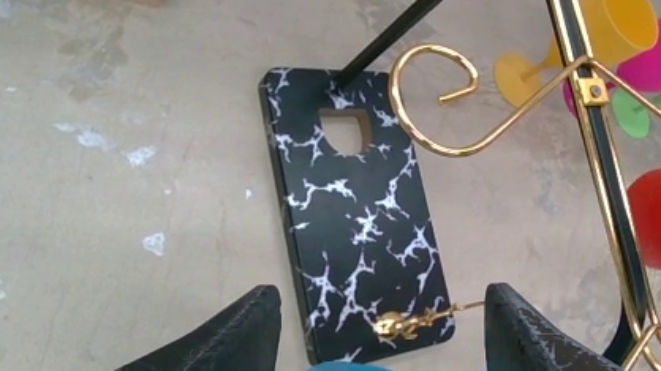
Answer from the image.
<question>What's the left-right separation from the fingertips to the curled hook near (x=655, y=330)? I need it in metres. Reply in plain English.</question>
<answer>Seen from the wrist camera, the curled hook near (x=655, y=330) is offset from the fingertips by 0.128 metres right.</answer>
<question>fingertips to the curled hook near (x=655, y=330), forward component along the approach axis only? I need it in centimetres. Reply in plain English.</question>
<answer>The fingertips would draw level with the curled hook near (x=655, y=330) after a forward move of 7.2 centimetres.</answer>
